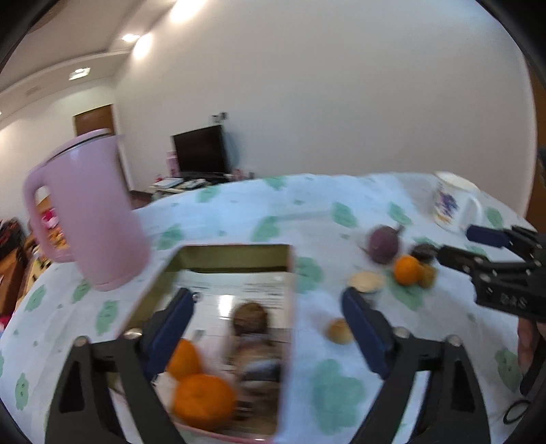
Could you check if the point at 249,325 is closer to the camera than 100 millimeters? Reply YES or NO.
NO
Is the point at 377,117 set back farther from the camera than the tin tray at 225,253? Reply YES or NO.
YES
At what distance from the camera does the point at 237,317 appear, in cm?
Roughly 17.6 centimeters from the viewpoint.
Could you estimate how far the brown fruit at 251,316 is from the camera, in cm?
Roughly 17.6 centimeters from the viewpoint.
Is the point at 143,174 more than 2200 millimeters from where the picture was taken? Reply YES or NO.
YES
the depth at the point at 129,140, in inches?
The camera is 109.3 inches from the point at 129,140.
